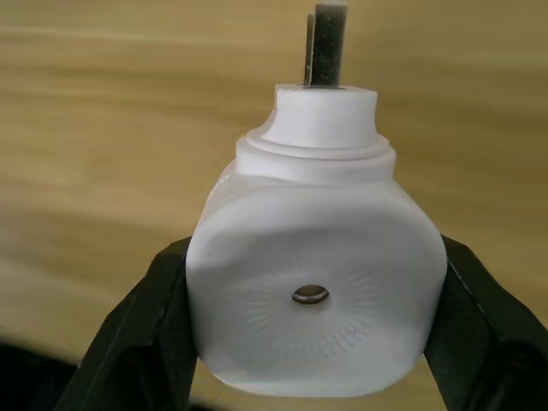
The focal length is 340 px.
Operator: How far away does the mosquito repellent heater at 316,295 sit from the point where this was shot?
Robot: Roughly 7.5 centimetres from the viewpoint.
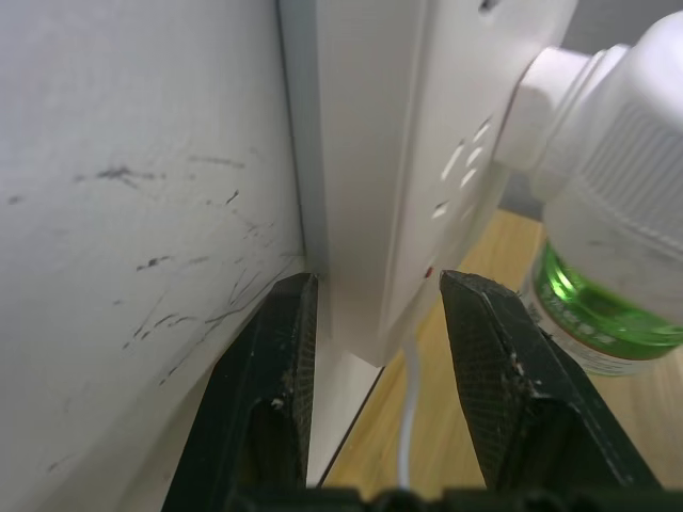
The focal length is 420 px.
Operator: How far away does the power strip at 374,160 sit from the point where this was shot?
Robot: Roughly 6.9 centimetres from the viewpoint.
